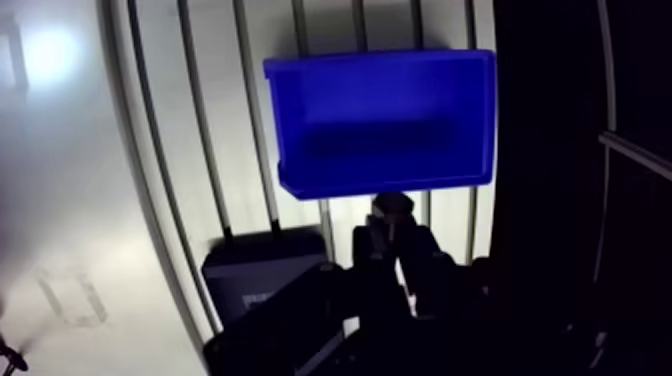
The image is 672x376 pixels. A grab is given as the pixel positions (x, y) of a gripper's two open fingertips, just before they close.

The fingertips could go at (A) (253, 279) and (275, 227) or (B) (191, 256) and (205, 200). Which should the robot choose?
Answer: A

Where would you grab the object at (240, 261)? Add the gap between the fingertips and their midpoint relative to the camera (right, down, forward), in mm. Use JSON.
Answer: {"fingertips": [[218, 238], [262, 274]], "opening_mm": 58, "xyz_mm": [-80, 65, 374]}

